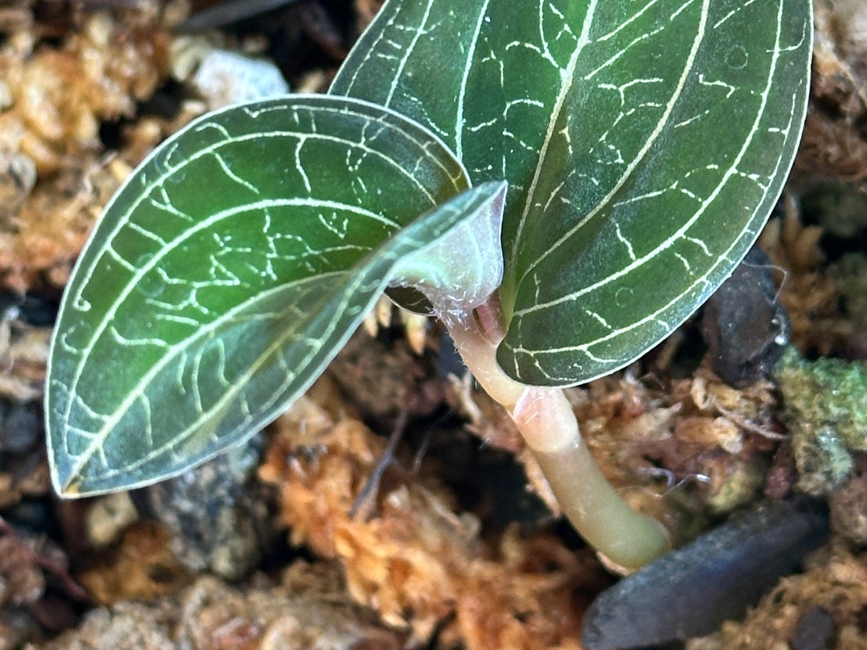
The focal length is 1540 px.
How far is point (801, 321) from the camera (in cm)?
9.4
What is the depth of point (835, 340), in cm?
9.3
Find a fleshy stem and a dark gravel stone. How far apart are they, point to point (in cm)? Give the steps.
Fleshy stem: pixel (560, 449), depth ≈ 8.5 cm
Dark gravel stone: pixel (705, 577), depth ≈ 9.1 cm
Offset across the image ≈ 1.3 cm
Depth offset = 9.1 - 8.5 = 0.6 cm
Straight-line distance = √(offset across the image² + depth offset²) = √(1.3² + 0.6²) = 1.4 cm
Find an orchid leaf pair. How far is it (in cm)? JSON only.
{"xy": [469, 141], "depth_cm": 8.2}
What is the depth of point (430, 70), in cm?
8.3
